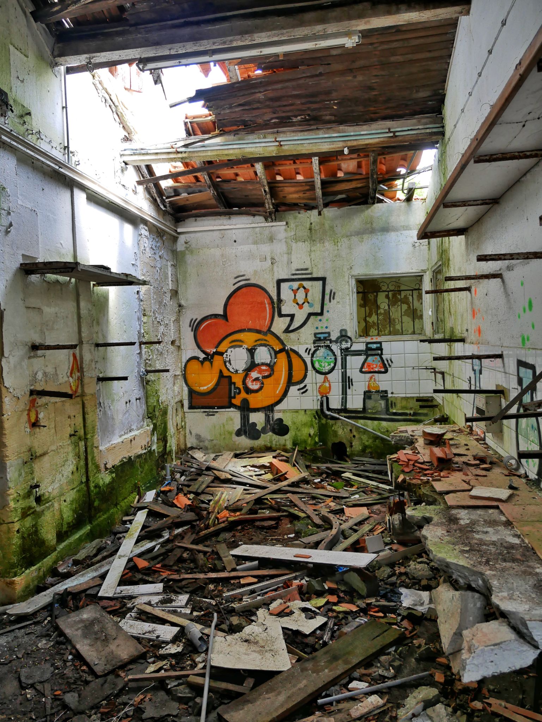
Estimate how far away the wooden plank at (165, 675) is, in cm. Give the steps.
Edge pixels: (126, 678), (205, 672)
Real span ≈ 35.6 cm
Apparent span = √((205 - 126)² + (678 - 672)²) = 79 px
Focal length ≈ 500 px
Distance = focal length × real span / apparent span = 500 × 35.6 / 79 = 225.3 cm
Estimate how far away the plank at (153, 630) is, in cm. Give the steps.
Edge pixels: (119, 623), (178, 632)
Real span ≈ 31.5 cm
Apparent span = √((178 - 119)² + (632 - 623)²) = 60 px
Distance = focal length × real span / apparent span = 500 × 31.5 / 60 = 262.5 cm
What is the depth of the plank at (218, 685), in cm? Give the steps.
Edge pixels: (186, 679), (248, 692)
Real span ≈ 27.1 cm
Apparent span = √((248 - 186)² + (692 - 679)²) = 63 px
Distance = focal length × real span / apparent span = 500 × 27.1 / 63 = 215.1 cm
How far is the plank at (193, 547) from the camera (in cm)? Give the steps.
Edge pixels: (175, 543), (212, 550)
Real span ≈ 27.0 cm
Apparent span = √((212 - 175)² + (550 - 543)²) = 38 px
Distance = focal length × real span / apparent span = 500 × 27.0 / 38 = 355.3 cm
